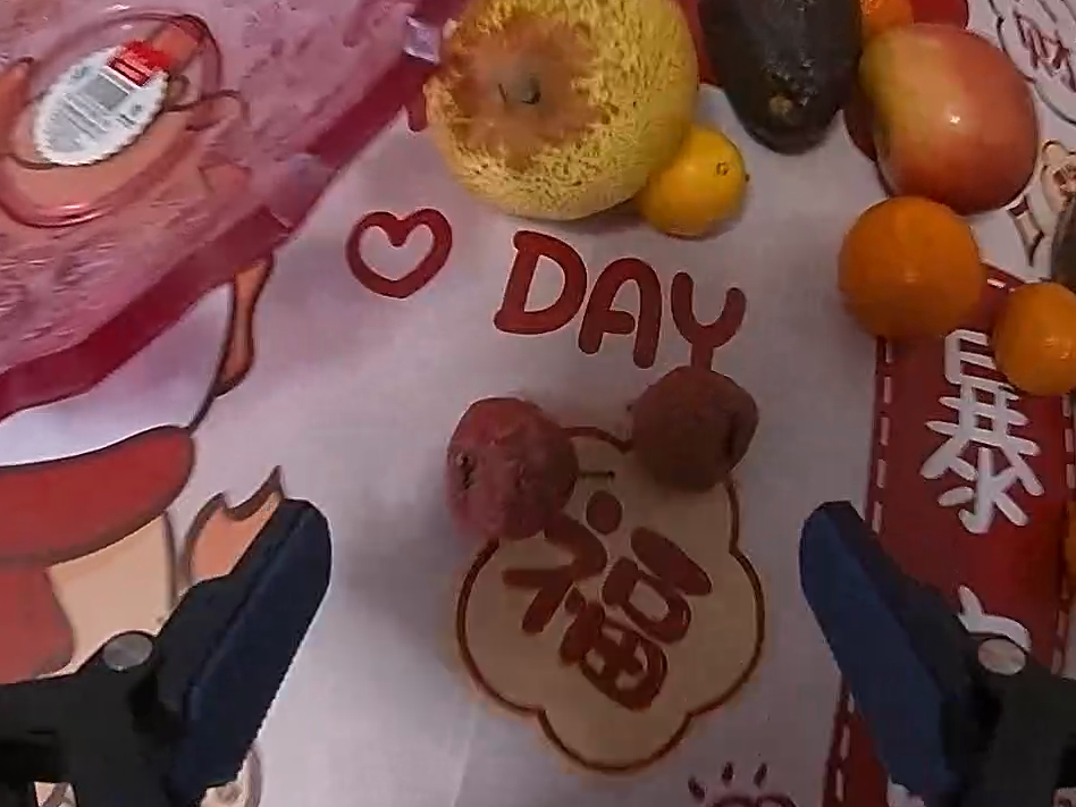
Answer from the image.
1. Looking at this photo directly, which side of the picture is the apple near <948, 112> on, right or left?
right
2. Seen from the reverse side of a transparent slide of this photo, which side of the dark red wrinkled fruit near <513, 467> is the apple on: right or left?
left
